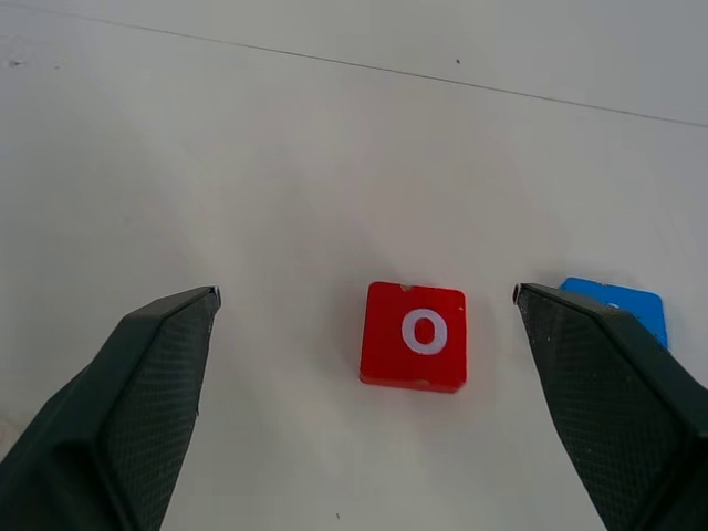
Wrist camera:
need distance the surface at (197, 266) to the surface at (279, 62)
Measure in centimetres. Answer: My estimate is 11.4 cm.
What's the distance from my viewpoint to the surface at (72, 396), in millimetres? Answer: That's 60 mm.
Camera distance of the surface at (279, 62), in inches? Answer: About 8.3 in from the camera.
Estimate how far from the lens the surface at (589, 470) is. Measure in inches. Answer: Roughly 3.0 in.
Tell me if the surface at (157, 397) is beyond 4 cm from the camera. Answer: Yes.
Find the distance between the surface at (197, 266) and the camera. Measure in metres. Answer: That's 0.158 m.
